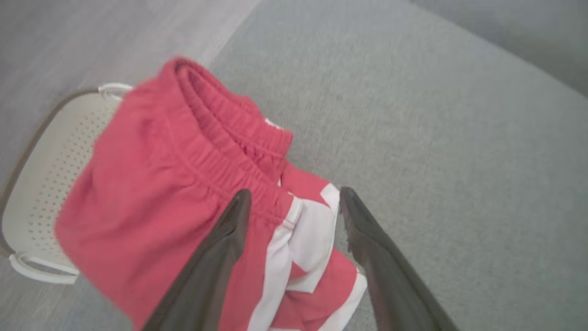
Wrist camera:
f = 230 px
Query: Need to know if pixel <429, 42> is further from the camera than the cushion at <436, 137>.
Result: yes
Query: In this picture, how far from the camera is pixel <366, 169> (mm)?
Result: 153 mm
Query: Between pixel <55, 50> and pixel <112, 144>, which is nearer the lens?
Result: pixel <112, 144>
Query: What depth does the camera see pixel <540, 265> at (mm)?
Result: 146 mm
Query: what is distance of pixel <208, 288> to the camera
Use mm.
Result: 62 mm
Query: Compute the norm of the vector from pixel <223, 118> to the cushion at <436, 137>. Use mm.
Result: 150 mm
